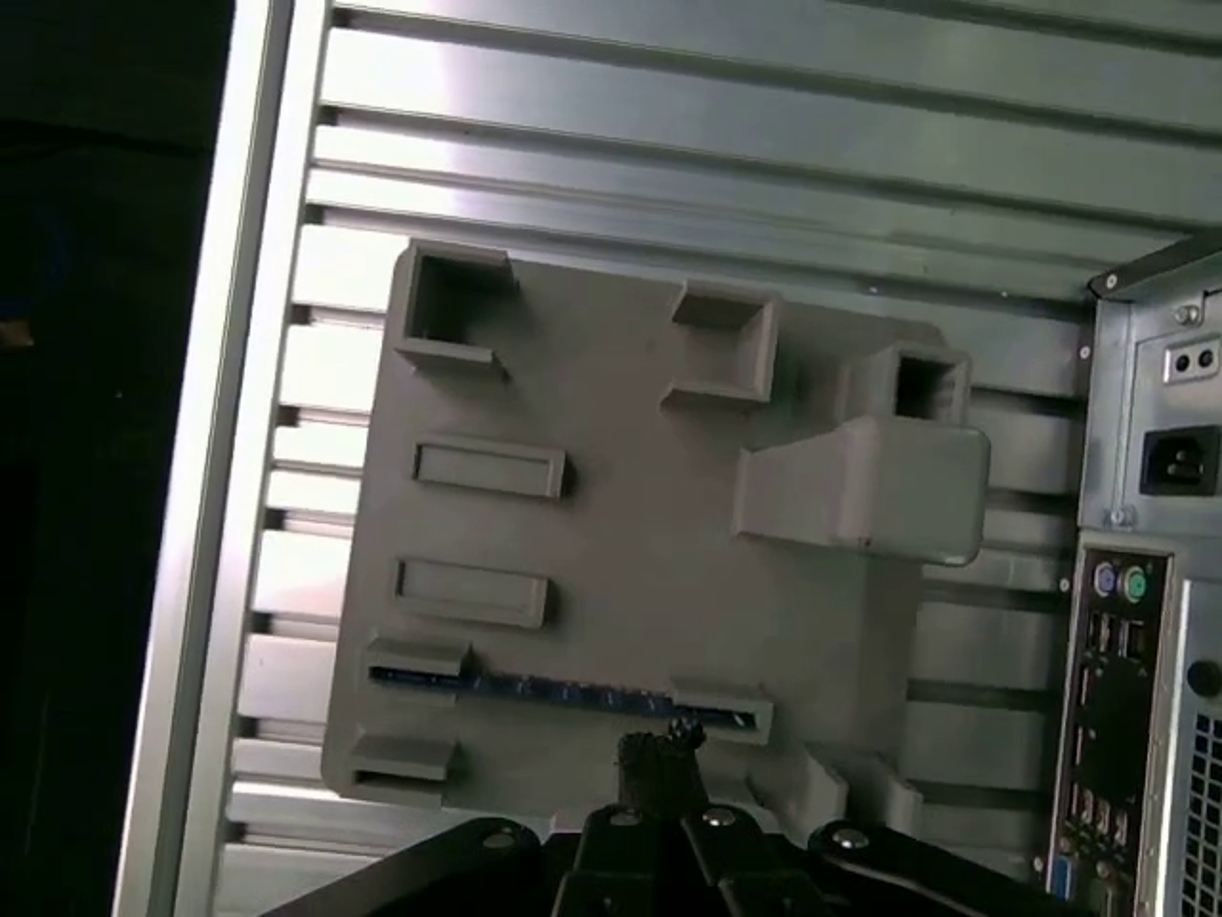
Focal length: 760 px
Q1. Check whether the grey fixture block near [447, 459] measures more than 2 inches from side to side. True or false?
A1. false

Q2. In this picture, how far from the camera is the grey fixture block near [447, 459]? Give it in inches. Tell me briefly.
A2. 10.8 inches or so.

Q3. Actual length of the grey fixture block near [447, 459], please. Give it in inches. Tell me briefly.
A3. Approximately 2.2 inches.

